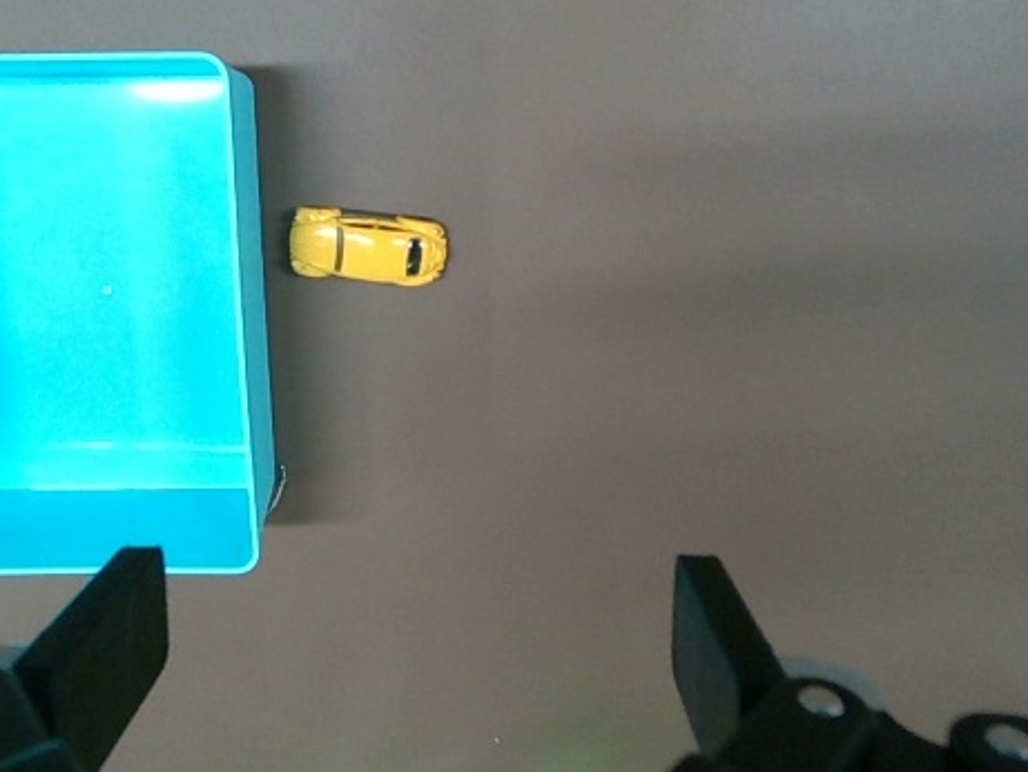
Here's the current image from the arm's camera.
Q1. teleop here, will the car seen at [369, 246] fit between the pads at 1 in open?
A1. No.

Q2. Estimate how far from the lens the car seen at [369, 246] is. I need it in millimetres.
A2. 576 mm.

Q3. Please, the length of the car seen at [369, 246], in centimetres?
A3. 11.0 cm.

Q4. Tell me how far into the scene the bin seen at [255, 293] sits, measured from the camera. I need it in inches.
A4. 22.4 in.

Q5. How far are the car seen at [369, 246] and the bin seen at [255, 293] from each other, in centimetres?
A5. 8.1 cm.

